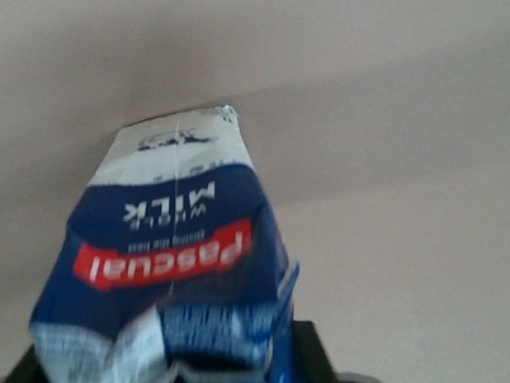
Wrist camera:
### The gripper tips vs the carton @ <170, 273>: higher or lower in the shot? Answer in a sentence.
In the shot, the gripper tips appear lower than the carton @ <170, 273>.

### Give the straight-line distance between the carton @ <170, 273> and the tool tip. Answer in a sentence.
The carton @ <170, 273> is 2.8cm away.

